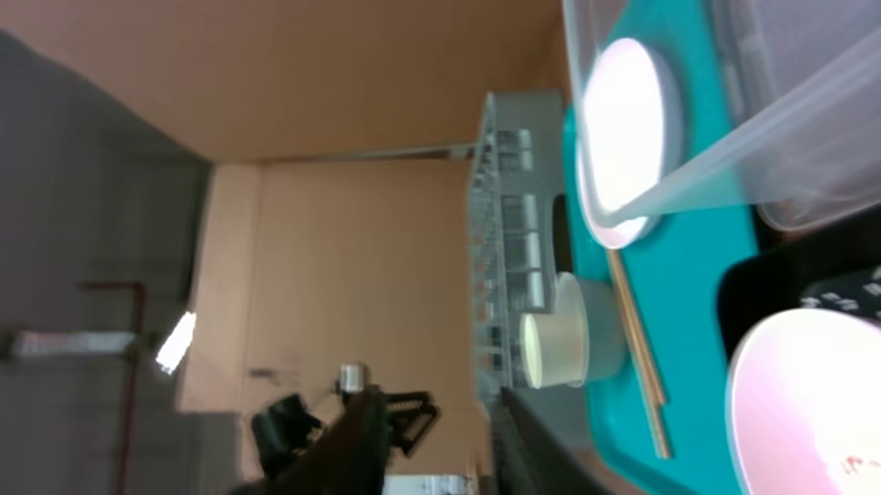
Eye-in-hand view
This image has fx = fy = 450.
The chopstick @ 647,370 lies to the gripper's right.
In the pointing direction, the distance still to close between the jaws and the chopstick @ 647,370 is 236 mm.
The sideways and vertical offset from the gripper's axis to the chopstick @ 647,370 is 182 mm right and 188 mm down.
